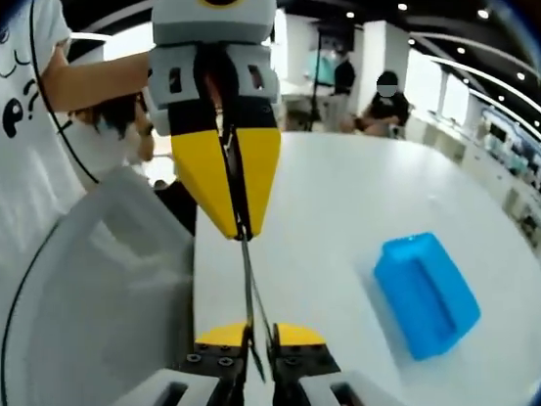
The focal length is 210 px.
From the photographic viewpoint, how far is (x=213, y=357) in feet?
0.195

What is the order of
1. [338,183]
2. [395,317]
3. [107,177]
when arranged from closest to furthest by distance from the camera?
[107,177]
[395,317]
[338,183]

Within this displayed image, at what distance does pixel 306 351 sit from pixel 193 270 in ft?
0.813

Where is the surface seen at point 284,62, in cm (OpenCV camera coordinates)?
(29.9, -275.0, 331.6)

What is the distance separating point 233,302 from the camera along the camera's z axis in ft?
0.734

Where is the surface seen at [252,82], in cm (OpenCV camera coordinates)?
(-0.9, -6.8, 10.1)

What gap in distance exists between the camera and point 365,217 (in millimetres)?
362

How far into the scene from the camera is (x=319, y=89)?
2007 mm

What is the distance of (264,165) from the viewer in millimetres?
87

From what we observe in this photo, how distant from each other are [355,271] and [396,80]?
7.184ft

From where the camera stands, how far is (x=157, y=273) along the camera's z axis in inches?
8.66

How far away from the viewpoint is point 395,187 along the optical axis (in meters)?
0.464

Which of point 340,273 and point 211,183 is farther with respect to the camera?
point 340,273

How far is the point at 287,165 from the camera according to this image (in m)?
0.510

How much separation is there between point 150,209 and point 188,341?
17.3 centimetres

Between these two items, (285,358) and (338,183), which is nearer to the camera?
(285,358)

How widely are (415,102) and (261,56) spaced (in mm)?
4916
